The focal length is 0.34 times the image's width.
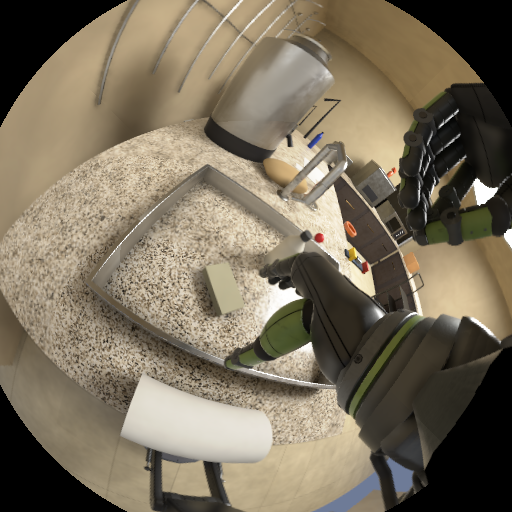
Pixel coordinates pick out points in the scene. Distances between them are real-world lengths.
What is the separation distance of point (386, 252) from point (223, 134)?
4.21 metres

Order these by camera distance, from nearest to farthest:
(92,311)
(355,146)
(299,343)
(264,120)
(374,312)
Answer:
(374,312), (299,343), (92,311), (264,120), (355,146)

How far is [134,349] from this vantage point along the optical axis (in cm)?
22.7

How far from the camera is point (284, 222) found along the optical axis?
0.58m

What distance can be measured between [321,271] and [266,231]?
1.577 feet

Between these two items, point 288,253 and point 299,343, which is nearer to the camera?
point 299,343

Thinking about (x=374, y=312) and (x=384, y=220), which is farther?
(x=384, y=220)

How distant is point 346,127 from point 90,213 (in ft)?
12.53

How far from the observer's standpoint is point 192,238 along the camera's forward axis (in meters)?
0.41

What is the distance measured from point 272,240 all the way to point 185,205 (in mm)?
297

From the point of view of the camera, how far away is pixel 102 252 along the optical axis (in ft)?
0.86

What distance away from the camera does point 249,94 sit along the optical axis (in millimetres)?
495

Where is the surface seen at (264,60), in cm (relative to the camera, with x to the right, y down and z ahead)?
(3.4, -78.1, 36.5)

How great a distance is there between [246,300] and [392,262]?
408.2cm

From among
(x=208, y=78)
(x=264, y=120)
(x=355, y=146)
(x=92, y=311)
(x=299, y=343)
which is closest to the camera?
(x=299, y=343)

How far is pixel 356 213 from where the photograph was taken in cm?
291.6

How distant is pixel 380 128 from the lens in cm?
207.4

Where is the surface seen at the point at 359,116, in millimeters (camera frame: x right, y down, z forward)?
(1962, -2645, 2085)

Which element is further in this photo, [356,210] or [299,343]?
[356,210]

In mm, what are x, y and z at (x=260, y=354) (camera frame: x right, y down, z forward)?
(3, 69, 108)

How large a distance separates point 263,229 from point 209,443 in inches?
22.38

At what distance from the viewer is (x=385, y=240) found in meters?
3.09

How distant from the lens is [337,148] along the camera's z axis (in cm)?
41.8
